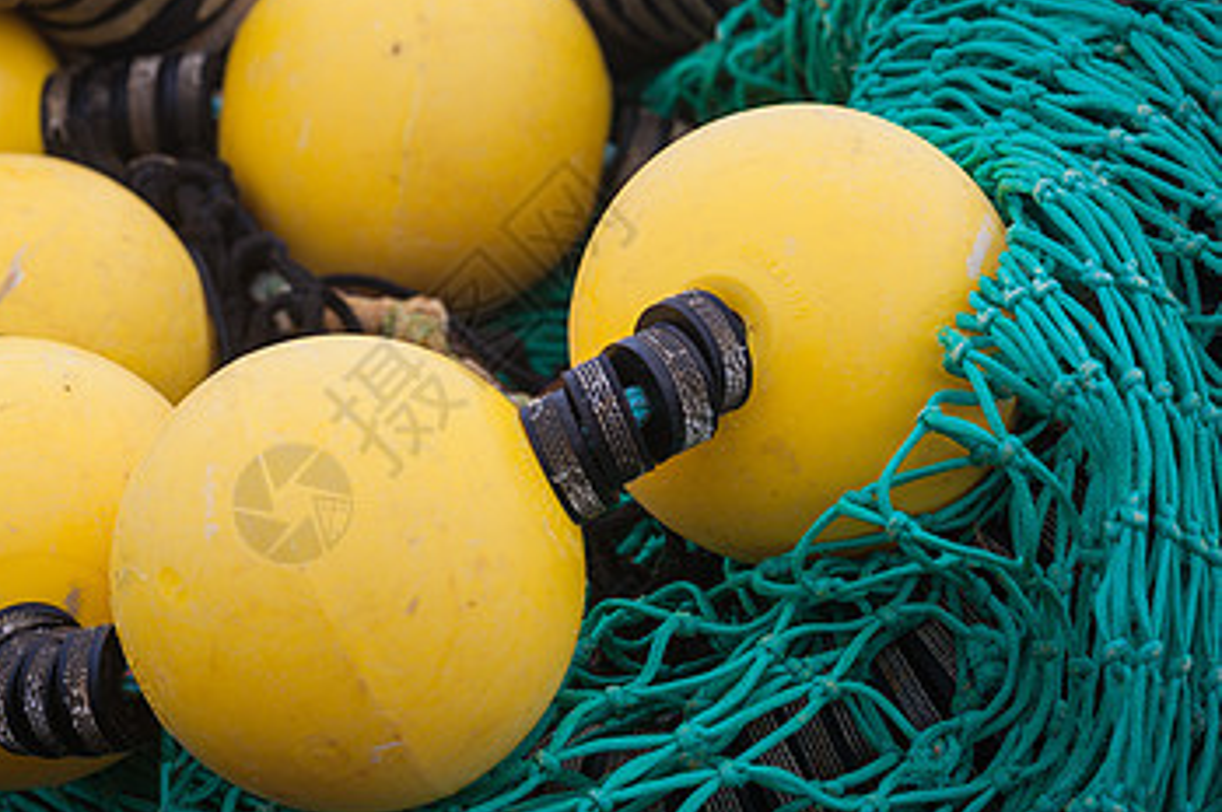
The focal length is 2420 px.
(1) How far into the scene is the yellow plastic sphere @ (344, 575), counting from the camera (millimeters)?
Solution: Approximately 993 mm.
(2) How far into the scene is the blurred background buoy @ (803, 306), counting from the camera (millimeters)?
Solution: Approximately 1067 mm.
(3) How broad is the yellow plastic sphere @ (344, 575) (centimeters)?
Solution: Approximately 20 cm.
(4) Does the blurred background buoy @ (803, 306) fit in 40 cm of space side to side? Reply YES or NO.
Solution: YES.
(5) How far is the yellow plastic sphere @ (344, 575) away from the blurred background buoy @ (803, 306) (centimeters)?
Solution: Approximately 24 cm.
